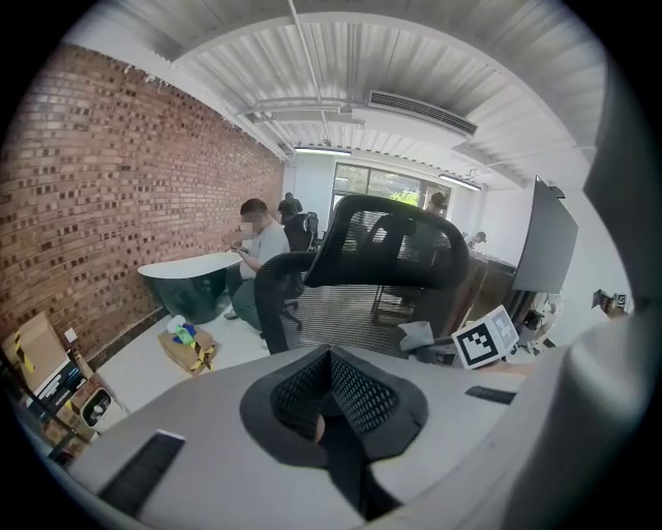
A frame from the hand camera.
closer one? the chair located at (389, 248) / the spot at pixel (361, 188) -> The chair located at (389, 248) is nearer.
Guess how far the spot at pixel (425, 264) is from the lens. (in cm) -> Estimated at 28.9 cm.
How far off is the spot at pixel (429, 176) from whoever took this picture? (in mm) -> Estimated at 3525 mm.
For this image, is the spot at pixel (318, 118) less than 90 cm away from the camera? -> no
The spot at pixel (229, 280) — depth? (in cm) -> About 146.7 cm.
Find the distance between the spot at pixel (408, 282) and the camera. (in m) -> The depth is 0.301 m.
